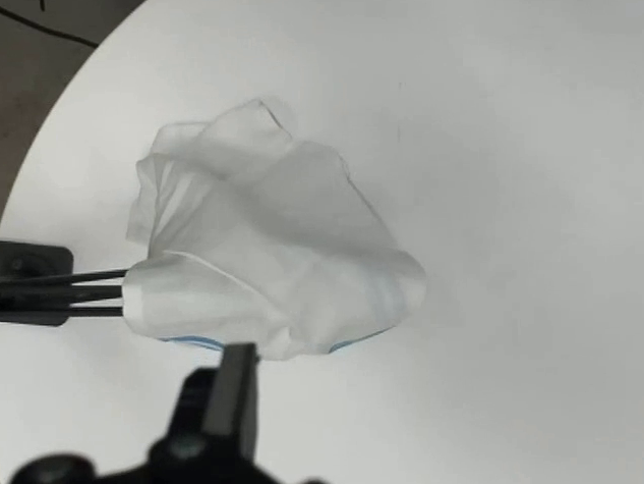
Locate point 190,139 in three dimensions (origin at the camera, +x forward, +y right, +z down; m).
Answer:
(0.723, -0.126, -0.098)

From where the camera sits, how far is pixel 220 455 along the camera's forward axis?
0.373 ft

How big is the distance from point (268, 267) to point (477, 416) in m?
0.359

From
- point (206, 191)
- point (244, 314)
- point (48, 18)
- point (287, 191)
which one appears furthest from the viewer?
point (48, 18)

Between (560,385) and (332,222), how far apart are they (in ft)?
0.935

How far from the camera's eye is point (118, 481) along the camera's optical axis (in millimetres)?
113

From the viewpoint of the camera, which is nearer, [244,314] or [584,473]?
[244,314]

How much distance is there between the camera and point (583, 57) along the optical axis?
73.2cm

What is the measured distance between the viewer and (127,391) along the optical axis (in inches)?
28.56

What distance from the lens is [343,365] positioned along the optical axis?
0.736 m

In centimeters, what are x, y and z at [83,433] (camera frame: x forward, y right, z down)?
(72.4, -23.5, 18.9)

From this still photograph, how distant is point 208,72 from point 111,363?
29.6 cm

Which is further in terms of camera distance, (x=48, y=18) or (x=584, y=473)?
(x=48, y=18)

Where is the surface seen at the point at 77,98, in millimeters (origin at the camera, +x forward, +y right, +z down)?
(718, -232, -136)

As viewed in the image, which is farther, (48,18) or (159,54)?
(48,18)

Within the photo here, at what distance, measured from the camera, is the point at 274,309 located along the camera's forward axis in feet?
1.572

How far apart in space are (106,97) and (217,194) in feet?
0.805

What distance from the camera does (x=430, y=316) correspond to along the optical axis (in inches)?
28.98

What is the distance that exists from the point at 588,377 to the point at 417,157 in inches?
11.01

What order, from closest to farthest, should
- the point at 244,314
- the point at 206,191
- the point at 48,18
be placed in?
the point at 244,314 < the point at 206,191 < the point at 48,18

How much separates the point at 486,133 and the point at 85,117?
15.13 inches

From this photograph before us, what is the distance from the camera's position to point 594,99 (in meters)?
0.734

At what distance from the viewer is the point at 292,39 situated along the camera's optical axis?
0.723 m
